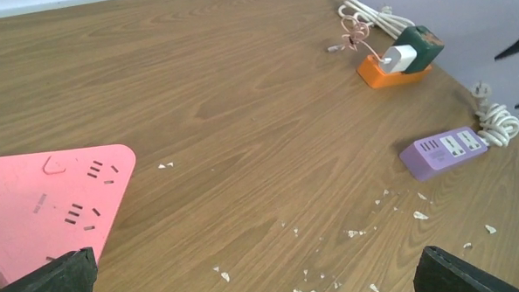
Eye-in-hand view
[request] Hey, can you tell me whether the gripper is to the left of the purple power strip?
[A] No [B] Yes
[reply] B
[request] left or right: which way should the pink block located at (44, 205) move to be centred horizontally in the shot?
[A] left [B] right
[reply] B
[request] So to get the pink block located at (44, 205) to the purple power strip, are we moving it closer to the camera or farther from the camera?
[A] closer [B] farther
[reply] B
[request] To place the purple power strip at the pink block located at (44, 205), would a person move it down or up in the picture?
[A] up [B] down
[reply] B
